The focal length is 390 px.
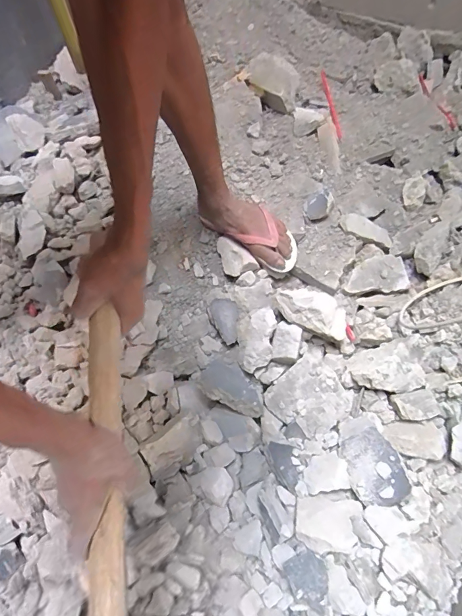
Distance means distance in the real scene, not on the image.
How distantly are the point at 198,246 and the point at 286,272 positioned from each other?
206mm

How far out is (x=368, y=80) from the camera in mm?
1087

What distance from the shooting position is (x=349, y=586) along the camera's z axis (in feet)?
1.92

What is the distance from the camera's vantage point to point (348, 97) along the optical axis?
3.496 ft

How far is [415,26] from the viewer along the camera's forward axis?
3.552ft

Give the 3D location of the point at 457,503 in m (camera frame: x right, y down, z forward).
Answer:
(0.386, 0.333, 0.654)

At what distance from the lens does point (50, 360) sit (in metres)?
0.77

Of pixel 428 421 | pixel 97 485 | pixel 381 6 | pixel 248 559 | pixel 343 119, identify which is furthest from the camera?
pixel 381 6

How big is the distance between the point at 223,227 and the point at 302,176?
253 millimetres

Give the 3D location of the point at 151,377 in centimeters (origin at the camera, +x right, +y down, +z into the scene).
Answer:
(-16.0, 14.0, 76.6)

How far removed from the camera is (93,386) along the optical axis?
41.3cm

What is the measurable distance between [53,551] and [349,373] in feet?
1.92

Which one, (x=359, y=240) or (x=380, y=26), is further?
(x=380, y=26)

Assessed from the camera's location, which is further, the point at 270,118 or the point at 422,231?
the point at 270,118

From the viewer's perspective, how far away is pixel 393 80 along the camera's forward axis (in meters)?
1.04

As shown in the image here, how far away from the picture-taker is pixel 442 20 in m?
1.03

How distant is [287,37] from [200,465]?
116.9 cm

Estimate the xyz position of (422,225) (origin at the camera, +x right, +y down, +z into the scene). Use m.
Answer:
(0.436, -0.187, 0.891)

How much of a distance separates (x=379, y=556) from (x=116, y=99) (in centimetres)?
71.6

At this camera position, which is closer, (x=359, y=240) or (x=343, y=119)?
(x=359, y=240)

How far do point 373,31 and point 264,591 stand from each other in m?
1.39

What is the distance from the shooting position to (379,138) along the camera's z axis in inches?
38.16

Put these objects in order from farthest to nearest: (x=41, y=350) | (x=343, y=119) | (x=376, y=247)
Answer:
(x=343, y=119), (x=376, y=247), (x=41, y=350)
